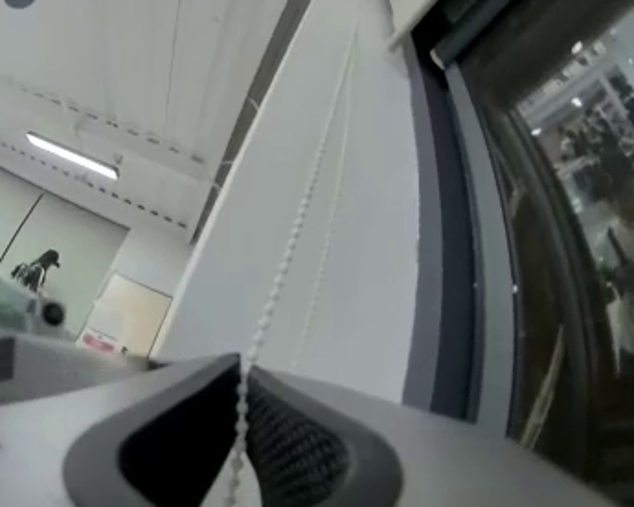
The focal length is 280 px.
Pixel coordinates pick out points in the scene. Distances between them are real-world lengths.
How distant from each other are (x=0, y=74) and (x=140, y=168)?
1907mm

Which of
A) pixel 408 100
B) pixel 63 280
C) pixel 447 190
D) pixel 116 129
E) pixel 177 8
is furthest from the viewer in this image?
pixel 63 280

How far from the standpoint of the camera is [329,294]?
253mm

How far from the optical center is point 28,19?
0.877 metres

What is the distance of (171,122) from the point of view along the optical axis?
186.6 centimetres

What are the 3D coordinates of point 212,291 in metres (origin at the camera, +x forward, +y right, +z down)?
(0.193, -0.075, 0.029)

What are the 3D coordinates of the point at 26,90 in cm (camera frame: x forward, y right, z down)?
(149.6, -280.8, -160.5)

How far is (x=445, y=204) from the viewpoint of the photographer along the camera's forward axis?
332 millimetres

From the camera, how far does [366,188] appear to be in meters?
0.317

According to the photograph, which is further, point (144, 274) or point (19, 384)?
point (144, 274)

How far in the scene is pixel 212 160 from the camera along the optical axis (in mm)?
2038

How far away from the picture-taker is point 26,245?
243.6 cm

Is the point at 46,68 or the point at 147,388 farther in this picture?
the point at 46,68

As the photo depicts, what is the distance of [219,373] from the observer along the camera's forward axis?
0.095m

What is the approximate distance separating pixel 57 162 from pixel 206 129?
2.654 m

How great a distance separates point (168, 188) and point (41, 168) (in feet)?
7.404

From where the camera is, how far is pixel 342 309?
25.6 centimetres

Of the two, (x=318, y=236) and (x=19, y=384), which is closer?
(x=19, y=384)

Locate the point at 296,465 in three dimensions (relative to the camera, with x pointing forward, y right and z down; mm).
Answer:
(78, -3, 66)

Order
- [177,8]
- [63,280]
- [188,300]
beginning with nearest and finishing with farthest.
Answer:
[188,300] < [177,8] < [63,280]

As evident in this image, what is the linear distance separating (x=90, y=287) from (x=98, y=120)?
2162 millimetres

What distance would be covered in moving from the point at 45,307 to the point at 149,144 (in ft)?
8.576

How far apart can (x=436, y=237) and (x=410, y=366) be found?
0.139 meters
